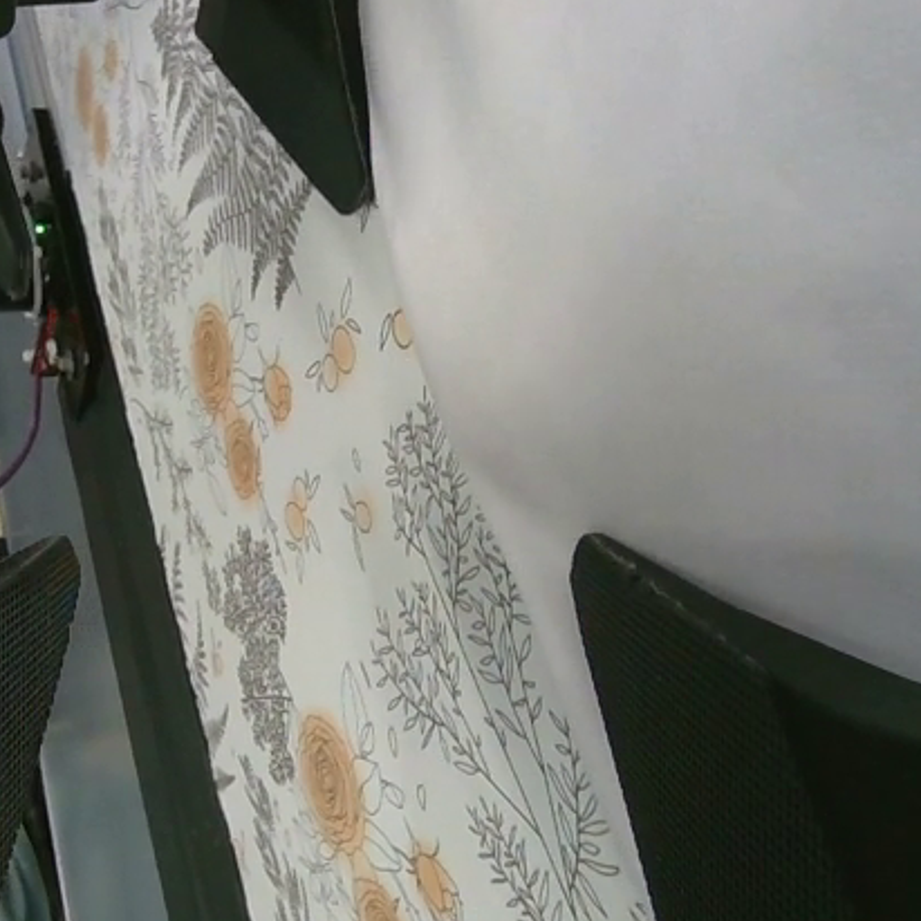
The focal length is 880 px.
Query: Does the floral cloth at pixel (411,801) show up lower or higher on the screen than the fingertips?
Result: In the photo, the floral cloth at pixel (411,801) appears lower than the fingertips.
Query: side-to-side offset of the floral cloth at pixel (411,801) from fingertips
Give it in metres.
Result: Approximately 0.020 m right.
